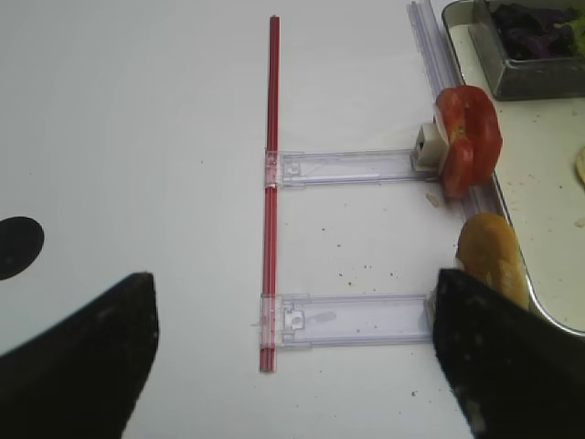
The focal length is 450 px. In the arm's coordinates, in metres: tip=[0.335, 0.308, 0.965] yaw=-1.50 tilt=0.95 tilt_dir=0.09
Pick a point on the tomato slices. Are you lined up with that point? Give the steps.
Tomato slices: pixel (465, 139)
Where the gripper would land, going straight down: (300, 411)
Offset right in the picture ≈ 0.119 m
Offset up in the picture ≈ 0.163 m
Picture right, in the arm's axes = (cos(yaw), sin(yaw)) = (cos(-1.50), sin(-1.50)) = (0.071, -0.997)
Picture up, in the arm's axes = (-sin(yaw), cos(yaw)) = (0.997, 0.071)
Move = offset right × picture right + offset up × picture up = 0.119 × (0.071, -0.997) + 0.163 × (0.997, 0.071) = (0.171, -0.107) m
Goal = tip + move = (0.335, 0.308) + (0.171, -0.107) = (0.506, 0.201) m
Distance to move = √(0.171² + (-0.107)²) = 0.202 m
Lined up (within 0.02 m)? 0.202 ≥ 0.02, so no
